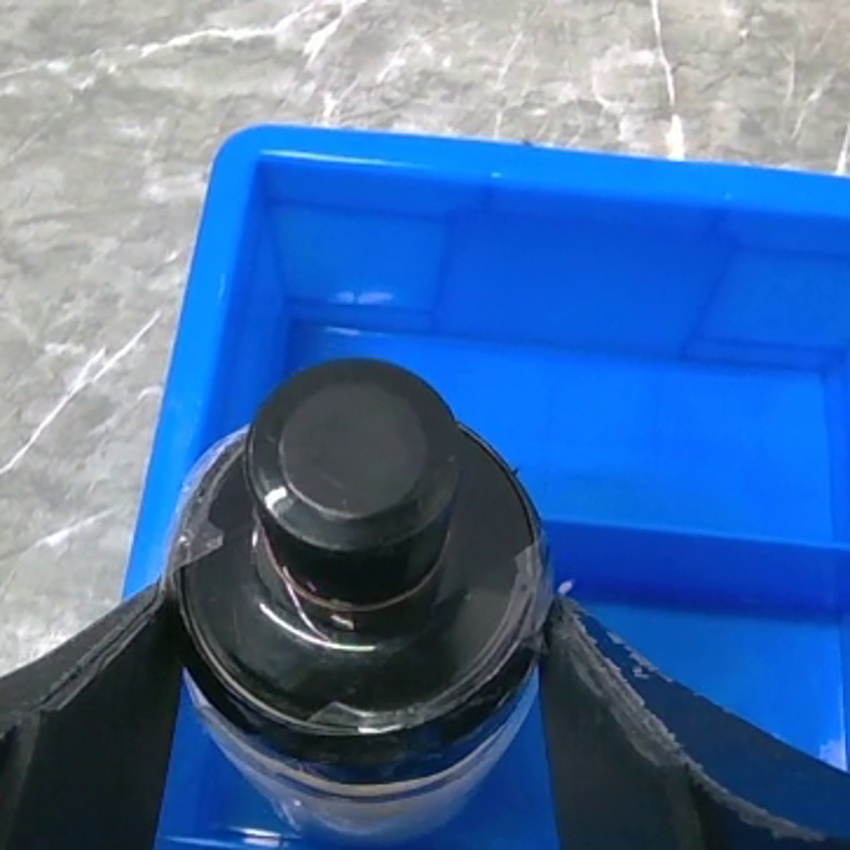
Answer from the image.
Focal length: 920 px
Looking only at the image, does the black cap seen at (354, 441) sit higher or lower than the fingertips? higher
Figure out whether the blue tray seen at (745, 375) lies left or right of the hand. right
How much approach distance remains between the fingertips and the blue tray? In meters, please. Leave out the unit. 0.144
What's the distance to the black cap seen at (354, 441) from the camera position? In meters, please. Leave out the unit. 0.104
